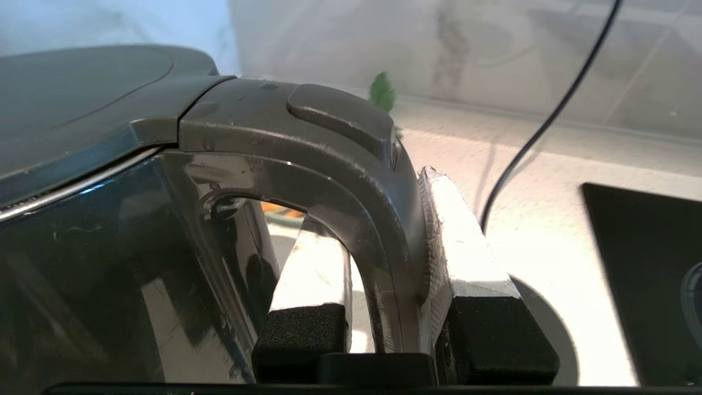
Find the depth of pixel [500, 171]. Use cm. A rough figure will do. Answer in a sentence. Pixel [500, 171] sits 46 cm from the camera.
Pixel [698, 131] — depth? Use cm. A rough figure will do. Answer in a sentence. Pixel [698, 131] appears at a camera distance of 44 cm.
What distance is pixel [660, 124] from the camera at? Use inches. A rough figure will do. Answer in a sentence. The camera is separated from pixel [660, 124] by 17 in.
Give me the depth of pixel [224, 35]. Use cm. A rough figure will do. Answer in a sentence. The camera sees pixel [224, 35] at a depth of 46 cm.
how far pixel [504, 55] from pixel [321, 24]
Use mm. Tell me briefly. Straight-line distance, pixel [504, 55] to pixel [321, 24]: 222 mm.
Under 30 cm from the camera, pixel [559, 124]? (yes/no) no
